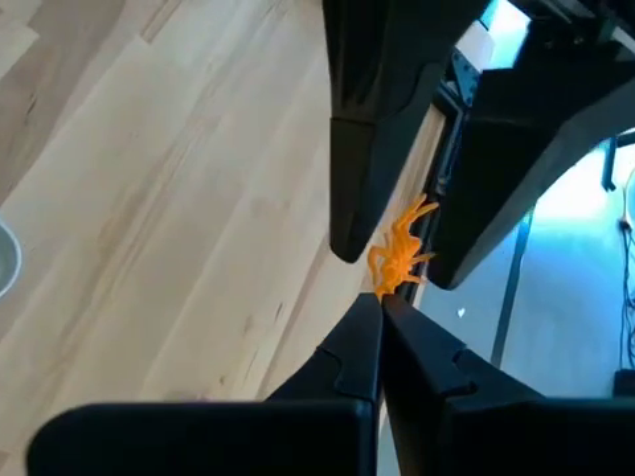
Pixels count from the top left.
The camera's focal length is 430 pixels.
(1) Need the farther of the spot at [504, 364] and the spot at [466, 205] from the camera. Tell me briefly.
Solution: It's the spot at [504, 364].
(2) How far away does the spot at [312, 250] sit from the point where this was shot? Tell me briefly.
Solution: 41 cm.
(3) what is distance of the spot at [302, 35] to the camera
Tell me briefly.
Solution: Close to 43 cm.
